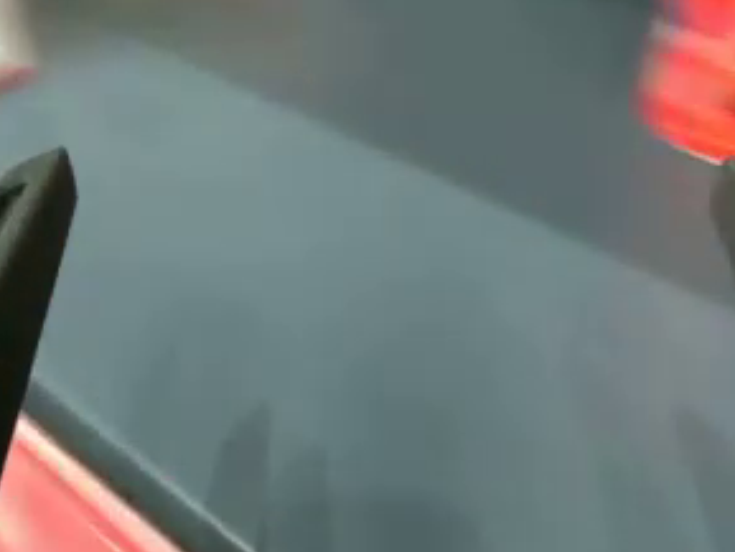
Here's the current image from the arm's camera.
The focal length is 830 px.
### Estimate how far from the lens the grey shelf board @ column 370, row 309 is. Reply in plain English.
The distance from the camera to the grey shelf board @ column 370, row 309 comes out to 256mm.

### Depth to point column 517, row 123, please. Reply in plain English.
The depth of point column 517, row 123 is 321mm.

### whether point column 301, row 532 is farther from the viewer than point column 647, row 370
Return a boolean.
false

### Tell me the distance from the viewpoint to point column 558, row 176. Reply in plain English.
Along the camera's viewing axis, point column 558, row 176 is 301mm out.

